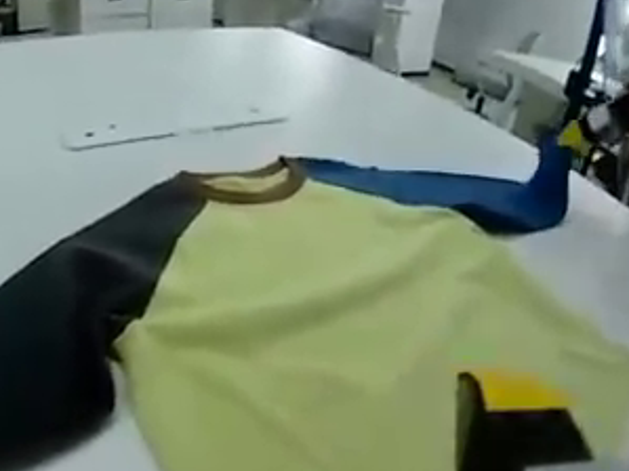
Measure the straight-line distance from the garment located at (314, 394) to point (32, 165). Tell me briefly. Estimated: 35.7 cm.
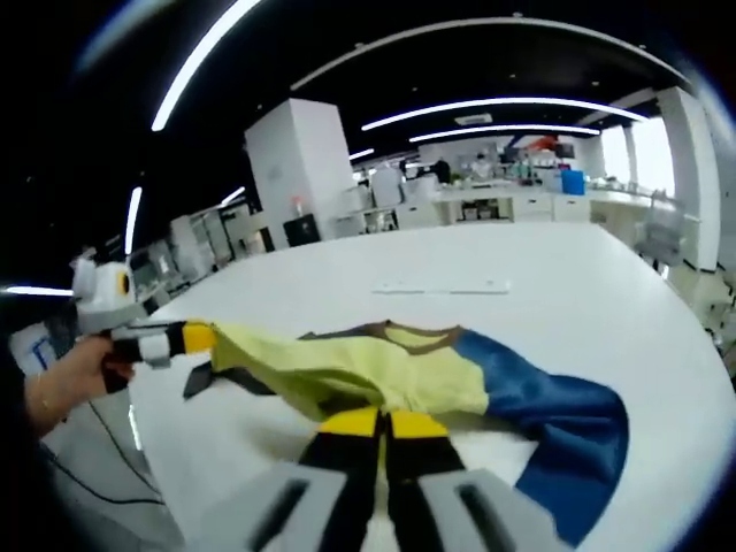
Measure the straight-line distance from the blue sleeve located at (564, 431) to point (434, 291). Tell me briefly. Estimated: 37.8 cm.
